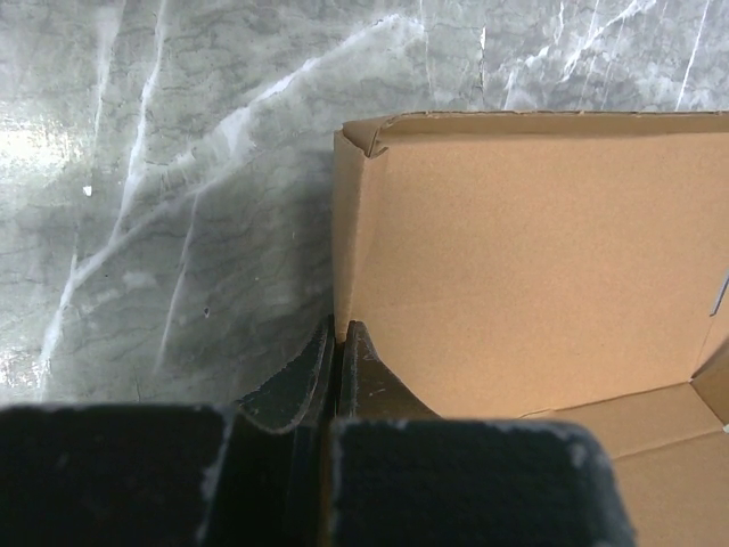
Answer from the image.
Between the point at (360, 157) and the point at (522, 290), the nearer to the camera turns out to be the point at (360, 157).
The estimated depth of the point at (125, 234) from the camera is 134 millimetres.
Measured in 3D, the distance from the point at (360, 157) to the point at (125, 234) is 75 millimetres.
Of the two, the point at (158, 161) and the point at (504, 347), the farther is the point at (504, 347).
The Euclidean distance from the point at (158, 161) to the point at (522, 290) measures 140 millimetres.
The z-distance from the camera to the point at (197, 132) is 140 millimetres.
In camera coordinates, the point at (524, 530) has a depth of 29 millimetres.
